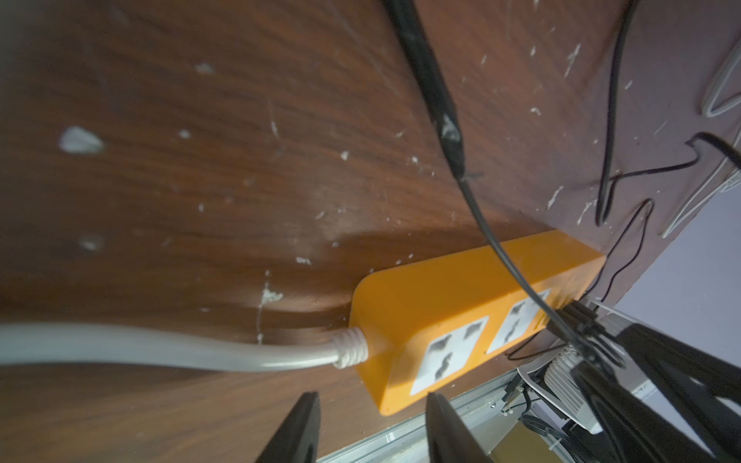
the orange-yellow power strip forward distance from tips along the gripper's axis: 1 cm
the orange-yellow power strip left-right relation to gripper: Right
